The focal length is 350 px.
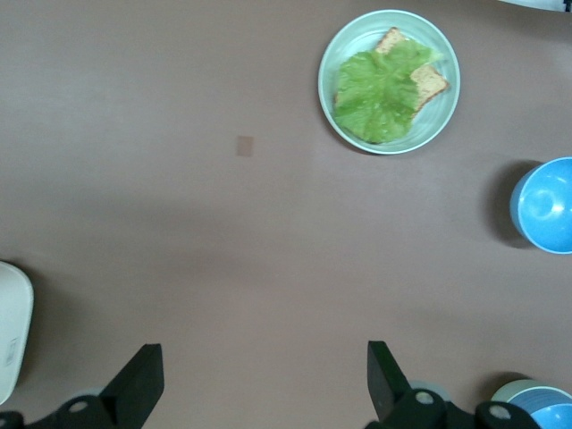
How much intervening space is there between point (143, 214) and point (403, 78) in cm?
42.9

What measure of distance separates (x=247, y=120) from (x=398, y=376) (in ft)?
1.51

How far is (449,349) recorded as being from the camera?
0.55 meters

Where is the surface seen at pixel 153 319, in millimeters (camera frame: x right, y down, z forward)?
(-214, 160, 546)

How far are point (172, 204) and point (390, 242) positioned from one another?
33.9 centimetres

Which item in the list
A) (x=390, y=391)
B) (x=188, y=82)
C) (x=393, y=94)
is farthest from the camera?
(x=188, y=82)

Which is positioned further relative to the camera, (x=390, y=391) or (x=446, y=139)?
(x=446, y=139)

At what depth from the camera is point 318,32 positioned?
50.6 centimetres

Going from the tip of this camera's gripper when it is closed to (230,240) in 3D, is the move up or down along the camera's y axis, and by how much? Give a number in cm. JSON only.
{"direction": "up", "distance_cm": 2.7}

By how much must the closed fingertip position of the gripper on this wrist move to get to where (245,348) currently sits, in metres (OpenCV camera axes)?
(-0.059, 0.144, 0.386)

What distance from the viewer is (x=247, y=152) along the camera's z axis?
1.713 ft

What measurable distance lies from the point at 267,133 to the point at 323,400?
0.43 m

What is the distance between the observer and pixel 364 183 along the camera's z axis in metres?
0.53

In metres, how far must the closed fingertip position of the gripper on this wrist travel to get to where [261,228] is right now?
0.37

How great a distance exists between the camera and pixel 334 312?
0.55m

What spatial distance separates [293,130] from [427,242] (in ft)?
0.88

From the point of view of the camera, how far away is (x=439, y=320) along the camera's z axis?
54.6 cm

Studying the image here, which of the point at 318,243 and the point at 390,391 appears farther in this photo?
the point at 318,243

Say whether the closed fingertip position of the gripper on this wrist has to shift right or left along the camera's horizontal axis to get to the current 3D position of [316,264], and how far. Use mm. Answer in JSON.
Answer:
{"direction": "right", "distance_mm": 54}

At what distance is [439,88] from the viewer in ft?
1.61

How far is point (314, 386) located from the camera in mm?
556

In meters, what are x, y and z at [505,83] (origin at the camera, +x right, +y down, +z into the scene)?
(0.324, -0.202, 0.514)

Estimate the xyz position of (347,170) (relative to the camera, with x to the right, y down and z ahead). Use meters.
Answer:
(0.088, -0.073, 0.525)

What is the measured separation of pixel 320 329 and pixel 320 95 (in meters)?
0.36

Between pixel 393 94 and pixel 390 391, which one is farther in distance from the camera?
pixel 393 94

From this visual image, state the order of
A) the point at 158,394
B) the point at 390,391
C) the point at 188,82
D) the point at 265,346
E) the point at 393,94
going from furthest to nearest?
1. the point at 265,346
2. the point at 188,82
3. the point at 393,94
4. the point at 158,394
5. the point at 390,391

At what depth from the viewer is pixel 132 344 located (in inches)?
21.64
